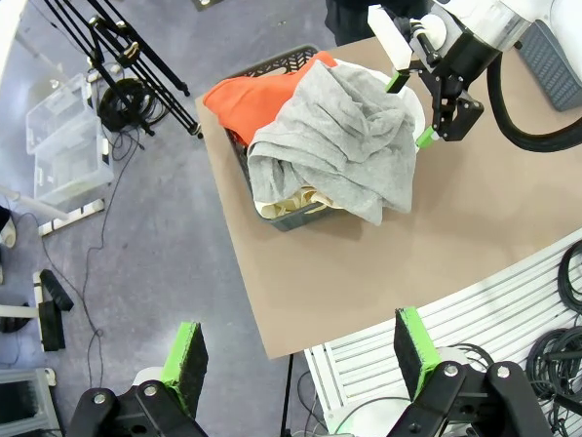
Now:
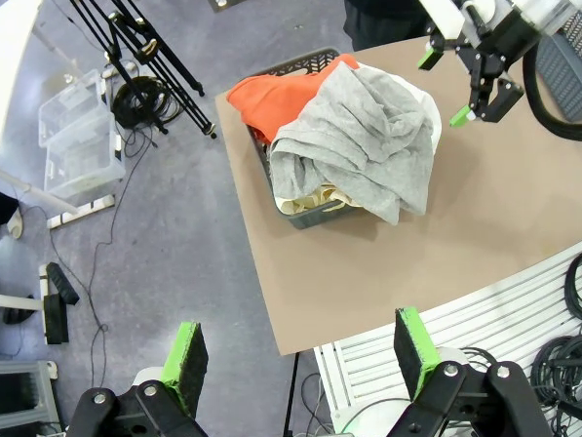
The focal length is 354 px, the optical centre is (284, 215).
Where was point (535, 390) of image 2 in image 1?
[532, 385]
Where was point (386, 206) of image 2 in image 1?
[368, 206]
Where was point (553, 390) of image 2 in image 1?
[549, 384]
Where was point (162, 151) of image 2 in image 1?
[149, 153]
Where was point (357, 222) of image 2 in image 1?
[341, 222]
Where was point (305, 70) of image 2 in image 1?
[284, 69]
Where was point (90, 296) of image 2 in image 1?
[84, 301]
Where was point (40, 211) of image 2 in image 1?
[32, 218]
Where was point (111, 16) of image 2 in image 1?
[92, 21]
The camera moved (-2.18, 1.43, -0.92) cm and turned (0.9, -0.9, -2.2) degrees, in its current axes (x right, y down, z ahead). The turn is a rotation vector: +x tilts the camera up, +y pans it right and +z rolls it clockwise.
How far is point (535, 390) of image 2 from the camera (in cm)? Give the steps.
Match in image 1: (532, 385)
Lens distortion: too large to triangulate
Depth by eye: about 61.5 cm
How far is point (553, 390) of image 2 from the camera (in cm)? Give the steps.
Match in image 1: (549, 384)
Lens distortion: too large to triangulate
Depth by eye: about 59.8 cm
